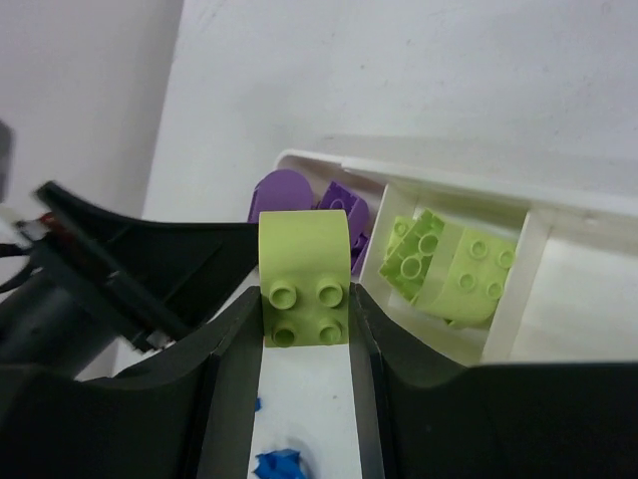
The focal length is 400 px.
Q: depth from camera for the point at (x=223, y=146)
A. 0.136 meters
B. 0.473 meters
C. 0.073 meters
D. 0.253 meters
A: B
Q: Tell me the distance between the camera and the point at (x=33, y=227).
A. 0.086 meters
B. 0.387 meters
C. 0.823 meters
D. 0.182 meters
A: D
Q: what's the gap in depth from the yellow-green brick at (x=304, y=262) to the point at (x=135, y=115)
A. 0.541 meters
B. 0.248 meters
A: A
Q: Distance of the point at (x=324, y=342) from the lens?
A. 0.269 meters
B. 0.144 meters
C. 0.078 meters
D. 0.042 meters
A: B
